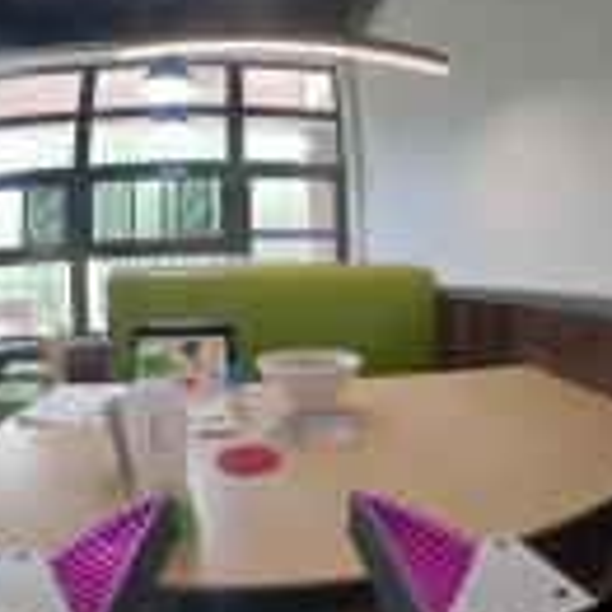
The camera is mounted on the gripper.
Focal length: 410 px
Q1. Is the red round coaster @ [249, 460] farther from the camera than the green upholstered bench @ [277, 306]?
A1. No

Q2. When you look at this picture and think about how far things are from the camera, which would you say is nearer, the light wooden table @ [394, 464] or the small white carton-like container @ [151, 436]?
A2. small white carton-like container

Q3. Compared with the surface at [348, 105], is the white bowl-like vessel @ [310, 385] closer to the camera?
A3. Yes

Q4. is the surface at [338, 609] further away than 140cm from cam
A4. No

